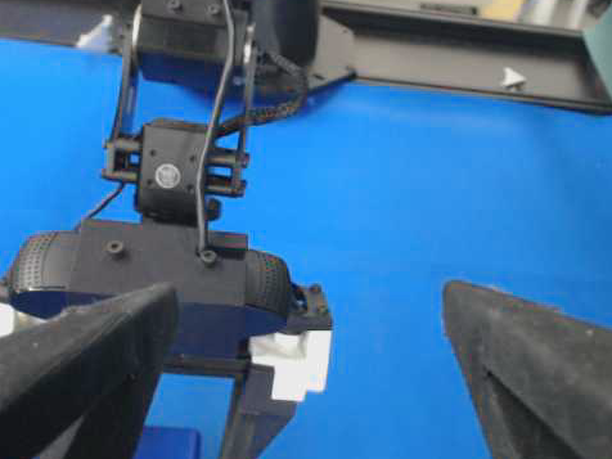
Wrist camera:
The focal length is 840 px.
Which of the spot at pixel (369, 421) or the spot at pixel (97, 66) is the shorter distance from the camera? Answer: the spot at pixel (369, 421)
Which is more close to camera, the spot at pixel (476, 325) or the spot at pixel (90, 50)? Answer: the spot at pixel (476, 325)
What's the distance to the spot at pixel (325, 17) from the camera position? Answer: 84.5 cm
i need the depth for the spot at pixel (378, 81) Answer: 78.2 cm
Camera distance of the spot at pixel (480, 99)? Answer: 78.6 cm
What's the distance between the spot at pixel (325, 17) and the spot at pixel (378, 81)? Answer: 10.9 cm
